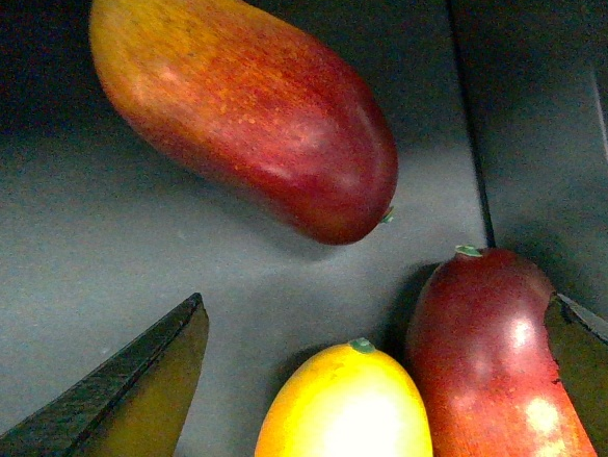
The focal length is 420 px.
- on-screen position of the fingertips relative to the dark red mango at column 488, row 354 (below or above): above
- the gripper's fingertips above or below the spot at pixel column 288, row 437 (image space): above
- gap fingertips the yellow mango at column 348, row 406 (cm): 4
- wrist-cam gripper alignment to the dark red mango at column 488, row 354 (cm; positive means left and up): (-4, -3)
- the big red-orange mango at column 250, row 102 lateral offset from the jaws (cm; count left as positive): 3
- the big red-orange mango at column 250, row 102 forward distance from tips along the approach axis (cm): 4
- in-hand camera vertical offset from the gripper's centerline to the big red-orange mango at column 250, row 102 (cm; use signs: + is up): 4
